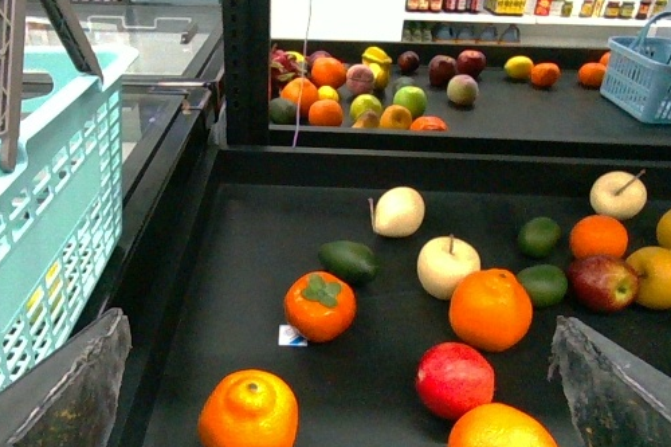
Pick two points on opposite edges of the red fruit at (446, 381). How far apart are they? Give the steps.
Actual span ≈ 7.7 cm
Opposite edges: (420, 395), (486, 361)
Apparent span = sqrt((486 - 420)^2 + (395 - 361)^2) = 74 px
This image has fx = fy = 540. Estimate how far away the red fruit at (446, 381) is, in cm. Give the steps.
Depth = focal length * actual span / apparent span = 540 * 7.7 / 74 = 56.2 cm
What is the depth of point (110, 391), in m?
0.09
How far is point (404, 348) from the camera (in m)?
0.65
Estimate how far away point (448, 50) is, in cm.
167.9
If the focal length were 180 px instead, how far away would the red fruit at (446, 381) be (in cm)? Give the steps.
Depth = focal length * actual span / apparent span = 180 * 7.7 / 74 = 18.7 cm
